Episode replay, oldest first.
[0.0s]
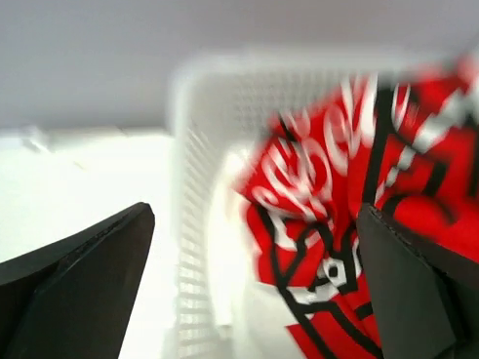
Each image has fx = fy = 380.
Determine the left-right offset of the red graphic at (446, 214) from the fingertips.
For the fingers to line up with the red graphic at (446, 214), the hand should shift 107 millimetres right.

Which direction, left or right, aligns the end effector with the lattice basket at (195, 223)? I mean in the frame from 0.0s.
The side of the gripper that the lattice basket at (195, 223) is on is the left.

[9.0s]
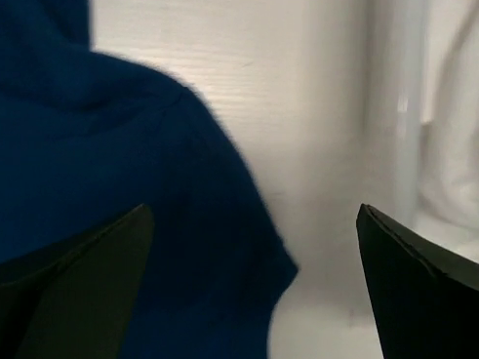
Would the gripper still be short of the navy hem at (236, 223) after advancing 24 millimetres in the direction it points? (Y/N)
Y.

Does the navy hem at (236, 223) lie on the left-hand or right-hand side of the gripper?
In this image, the navy hem at (236, 223) sits on the gripper's left.

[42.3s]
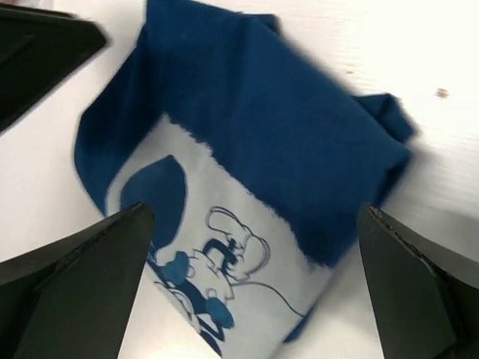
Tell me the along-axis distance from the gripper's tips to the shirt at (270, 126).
The along-axis distance from the fingertips to the shirt at (270, 126) works out to 78 millimetres.

